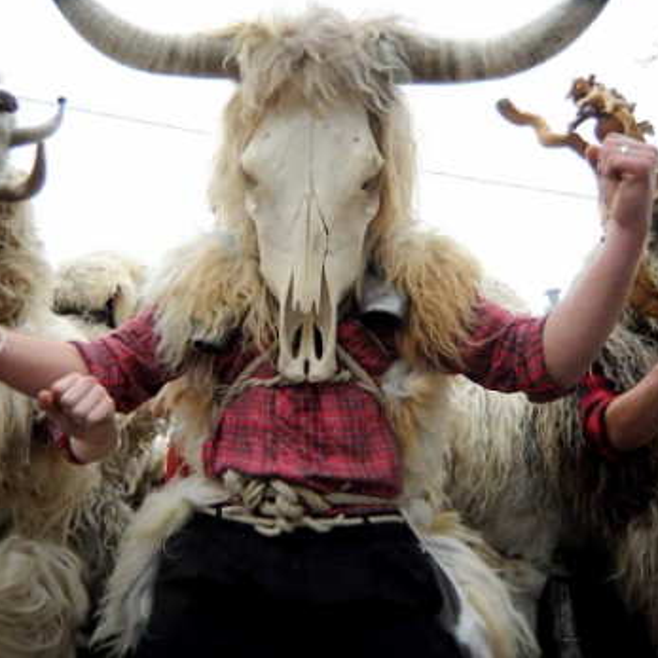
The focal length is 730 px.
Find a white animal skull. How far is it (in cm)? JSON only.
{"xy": [311, 222], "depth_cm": 117.6}
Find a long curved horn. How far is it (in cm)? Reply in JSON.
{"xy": [545, 25], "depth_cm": 120.8}
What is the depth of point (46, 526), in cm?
146.3
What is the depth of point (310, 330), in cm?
118.6
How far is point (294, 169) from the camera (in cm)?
120.7
